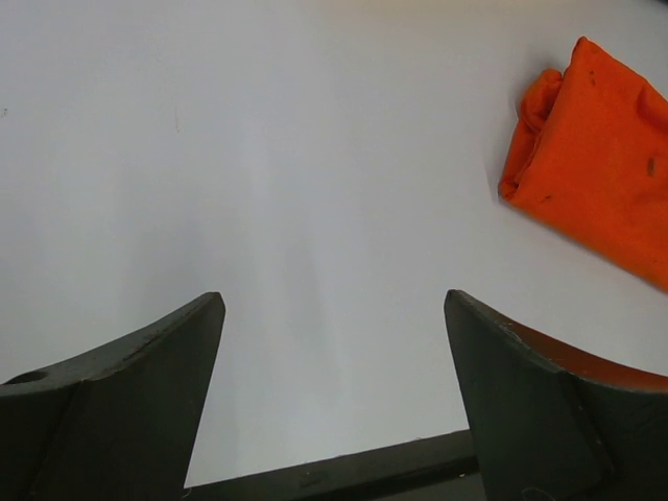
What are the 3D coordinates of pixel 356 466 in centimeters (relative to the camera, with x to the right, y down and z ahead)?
(2.1, 18.3, 34.8)

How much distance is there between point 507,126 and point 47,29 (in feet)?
1.491

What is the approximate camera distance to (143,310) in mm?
337

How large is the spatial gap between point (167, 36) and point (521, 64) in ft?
1.246

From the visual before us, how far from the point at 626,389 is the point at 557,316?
0.401 m

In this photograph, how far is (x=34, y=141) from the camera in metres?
0.348

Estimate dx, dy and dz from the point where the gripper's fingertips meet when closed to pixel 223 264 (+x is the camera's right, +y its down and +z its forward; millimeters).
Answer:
(-91, -5, 208)

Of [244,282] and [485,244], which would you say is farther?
[485,244]

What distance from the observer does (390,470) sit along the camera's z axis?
352 mm

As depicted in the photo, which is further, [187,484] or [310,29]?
[310,29]

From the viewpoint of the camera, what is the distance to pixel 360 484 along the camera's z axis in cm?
34.5

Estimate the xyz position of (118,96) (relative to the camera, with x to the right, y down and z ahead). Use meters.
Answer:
(-0.190, -0.137, 0.369)

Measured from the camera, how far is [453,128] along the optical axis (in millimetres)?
432

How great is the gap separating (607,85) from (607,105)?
2.3cm

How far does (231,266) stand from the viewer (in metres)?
0.358

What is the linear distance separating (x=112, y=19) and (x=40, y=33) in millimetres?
61

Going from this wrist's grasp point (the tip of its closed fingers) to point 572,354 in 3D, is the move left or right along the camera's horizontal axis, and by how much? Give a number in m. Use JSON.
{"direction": "right", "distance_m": 0.055}

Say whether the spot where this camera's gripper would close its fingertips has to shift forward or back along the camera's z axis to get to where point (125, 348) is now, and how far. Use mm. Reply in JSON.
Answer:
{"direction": "back", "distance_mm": 54}

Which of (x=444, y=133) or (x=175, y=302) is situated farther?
(x=444, y=133)

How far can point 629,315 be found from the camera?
0.430 meters

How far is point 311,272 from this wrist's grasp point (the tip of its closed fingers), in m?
0.222

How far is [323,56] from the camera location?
1.373 feet

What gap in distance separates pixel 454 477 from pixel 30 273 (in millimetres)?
392

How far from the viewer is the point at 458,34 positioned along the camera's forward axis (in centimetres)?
45.9

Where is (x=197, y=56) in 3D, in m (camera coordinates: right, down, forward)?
(-0.127, -0.183, 0.392)
